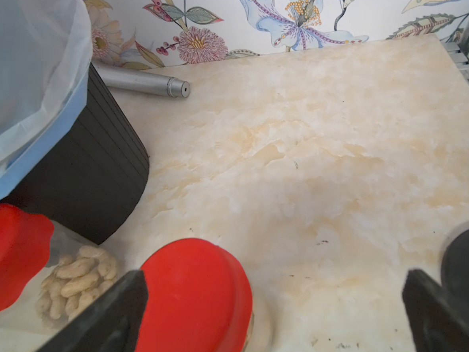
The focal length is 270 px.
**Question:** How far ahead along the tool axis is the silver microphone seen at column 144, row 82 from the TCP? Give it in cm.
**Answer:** Looks like 37.4 cm.

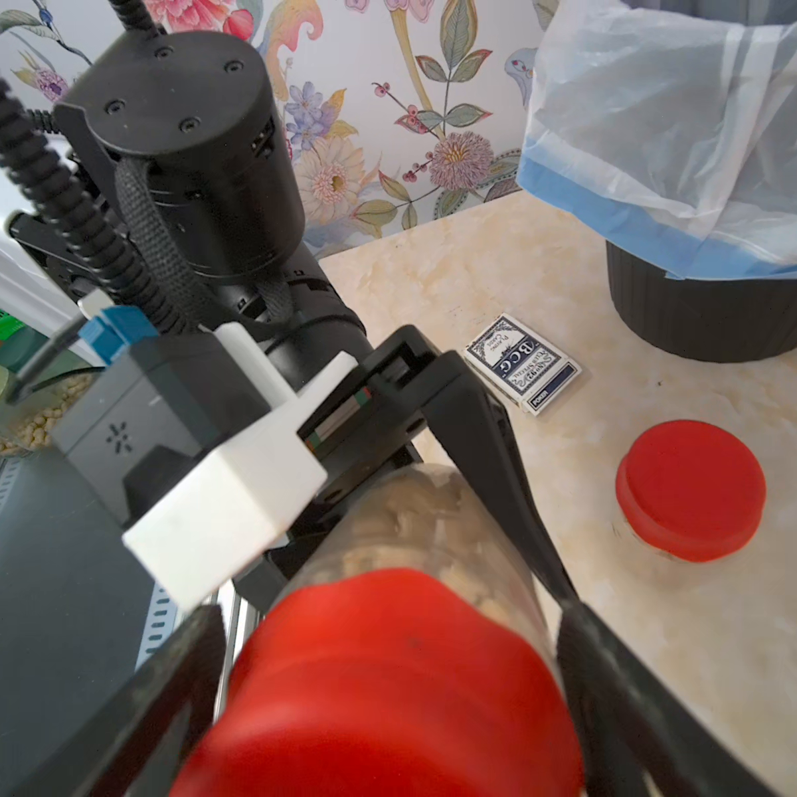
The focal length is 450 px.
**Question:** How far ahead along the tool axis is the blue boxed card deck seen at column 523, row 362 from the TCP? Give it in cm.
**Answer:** Looks like 35.0 cm.

